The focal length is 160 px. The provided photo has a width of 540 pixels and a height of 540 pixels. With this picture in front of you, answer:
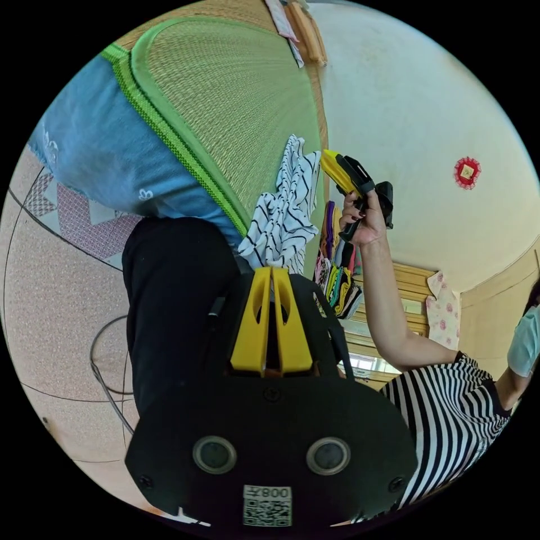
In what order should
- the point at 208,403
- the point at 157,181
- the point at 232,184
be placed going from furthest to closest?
the point at 232,184
the point at 157,181
the point at 208,403

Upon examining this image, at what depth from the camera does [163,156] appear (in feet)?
0.443

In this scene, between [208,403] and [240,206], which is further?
[240,206]

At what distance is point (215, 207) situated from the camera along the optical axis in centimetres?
23.8

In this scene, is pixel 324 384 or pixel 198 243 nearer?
pixel 324 384

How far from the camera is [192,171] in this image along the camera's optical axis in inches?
6.38

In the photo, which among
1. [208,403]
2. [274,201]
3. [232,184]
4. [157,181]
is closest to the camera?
[208,403]

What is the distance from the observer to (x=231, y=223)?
269 mm

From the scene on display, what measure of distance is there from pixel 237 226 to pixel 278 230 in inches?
4.46

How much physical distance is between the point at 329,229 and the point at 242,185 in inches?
59.24

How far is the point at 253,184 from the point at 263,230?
102mm

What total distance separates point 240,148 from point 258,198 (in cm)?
12.0

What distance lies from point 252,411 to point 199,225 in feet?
0.915

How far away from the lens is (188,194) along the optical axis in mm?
206

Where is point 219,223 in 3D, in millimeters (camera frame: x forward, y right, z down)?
(273, -96, -93)

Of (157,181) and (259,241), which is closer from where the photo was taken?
(157,181)

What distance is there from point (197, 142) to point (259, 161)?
0.187 m

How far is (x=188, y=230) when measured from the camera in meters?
0.242

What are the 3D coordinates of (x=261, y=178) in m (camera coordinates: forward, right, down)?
(0.328, -0.022, -0.222)

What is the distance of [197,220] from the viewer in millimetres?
258

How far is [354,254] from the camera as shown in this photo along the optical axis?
232.0cm

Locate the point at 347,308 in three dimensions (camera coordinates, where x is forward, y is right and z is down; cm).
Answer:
(203.7, 107.0, 47.7)

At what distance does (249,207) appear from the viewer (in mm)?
299
